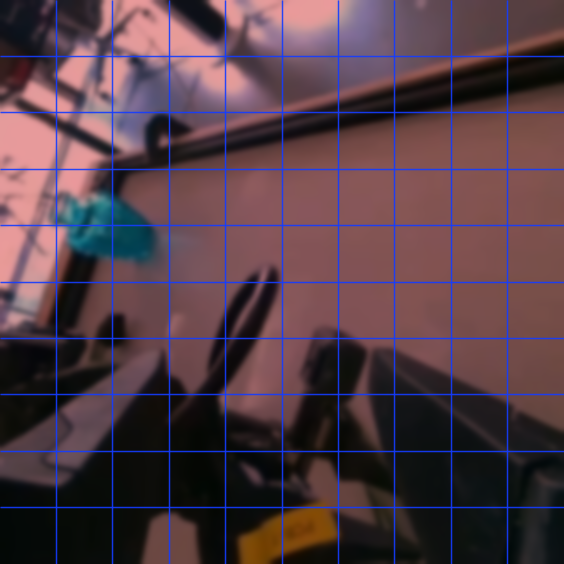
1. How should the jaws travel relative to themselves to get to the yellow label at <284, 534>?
Right by 1.1 centimeters, down by 11.6 centimeters, forward by 6.3 centimeters.
